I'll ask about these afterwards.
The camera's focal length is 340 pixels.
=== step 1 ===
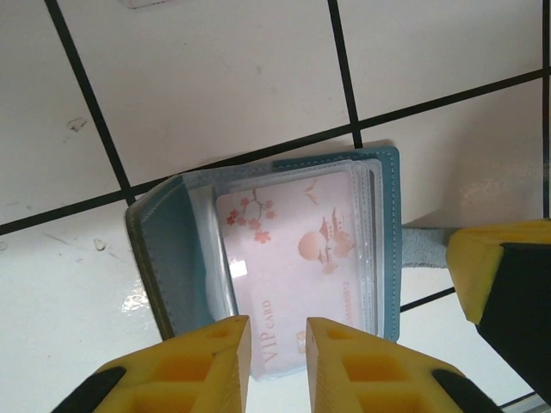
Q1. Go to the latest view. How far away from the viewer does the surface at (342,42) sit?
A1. Roughly 5.5 in from the viewpoint.

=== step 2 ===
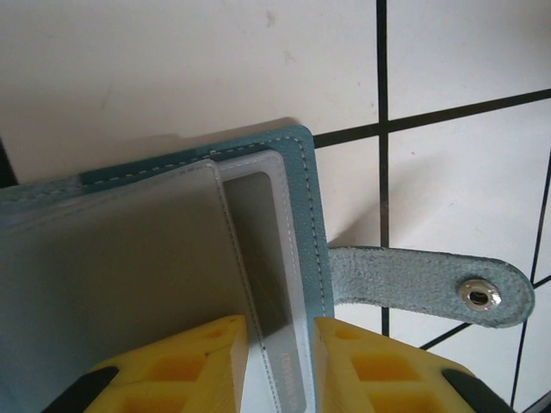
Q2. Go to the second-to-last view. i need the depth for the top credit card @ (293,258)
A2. That's 5.7 in.

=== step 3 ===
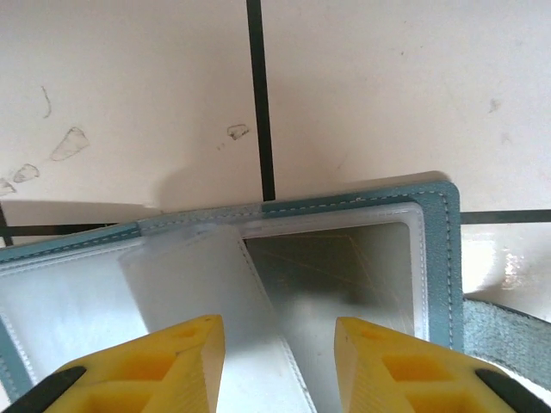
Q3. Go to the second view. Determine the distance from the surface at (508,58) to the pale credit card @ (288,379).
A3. About 5.4 in apart.

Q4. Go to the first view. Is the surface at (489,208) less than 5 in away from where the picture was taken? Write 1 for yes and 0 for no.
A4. 0

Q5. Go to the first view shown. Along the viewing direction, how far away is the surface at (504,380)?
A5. Somewhere near 8.3 in.

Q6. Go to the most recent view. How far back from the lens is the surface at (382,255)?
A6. 4.1 in.

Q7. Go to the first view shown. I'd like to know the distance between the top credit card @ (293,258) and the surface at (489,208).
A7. About 4.4 in, straight-line.

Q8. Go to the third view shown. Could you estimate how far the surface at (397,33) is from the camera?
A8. The depth is 3.5 in.

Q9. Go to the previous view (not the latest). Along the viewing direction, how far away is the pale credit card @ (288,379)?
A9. I'd estimate 4.3 in.

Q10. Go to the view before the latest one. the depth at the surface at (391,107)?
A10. 4.2 in or so.

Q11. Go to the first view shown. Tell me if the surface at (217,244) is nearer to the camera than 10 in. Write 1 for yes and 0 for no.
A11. 1

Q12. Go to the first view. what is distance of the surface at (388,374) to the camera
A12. The camera is 2.7 in from the surface at (388,374).

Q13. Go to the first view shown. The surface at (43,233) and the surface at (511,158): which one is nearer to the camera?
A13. The surface at (43,233) is closest.

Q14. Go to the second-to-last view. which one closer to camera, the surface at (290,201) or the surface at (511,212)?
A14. The surface at (290,201) is nearer.

